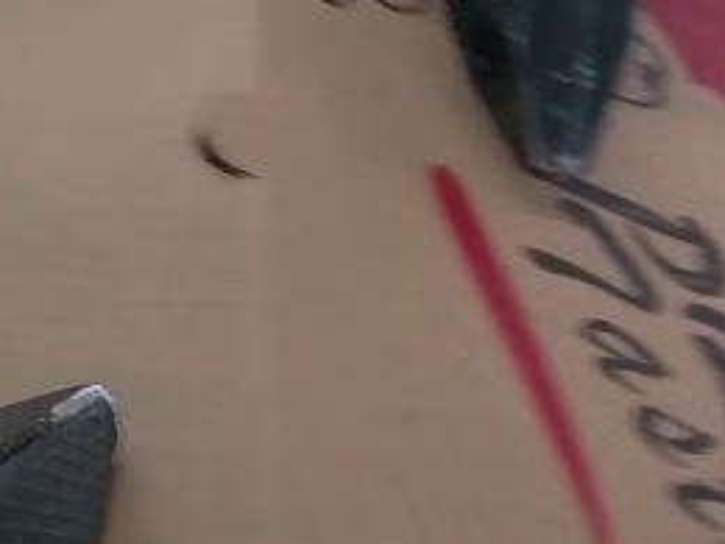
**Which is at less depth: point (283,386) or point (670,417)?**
point (283,386)

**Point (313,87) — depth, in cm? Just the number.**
14.9

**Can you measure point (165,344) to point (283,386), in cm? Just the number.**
1.3

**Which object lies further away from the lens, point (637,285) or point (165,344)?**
point (637,285)

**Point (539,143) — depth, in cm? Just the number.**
14.4

